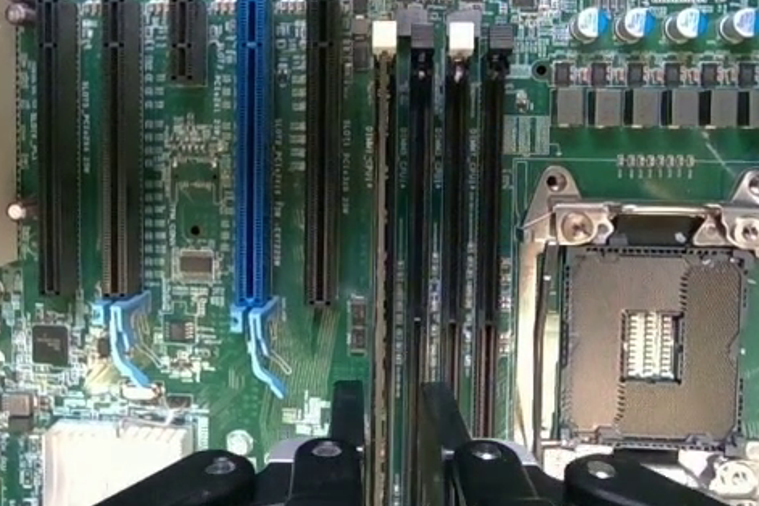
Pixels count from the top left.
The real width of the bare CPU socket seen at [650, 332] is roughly 0.05 meters.
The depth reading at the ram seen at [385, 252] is 0.18 meters.
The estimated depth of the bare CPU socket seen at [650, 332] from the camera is 0.18 meters.
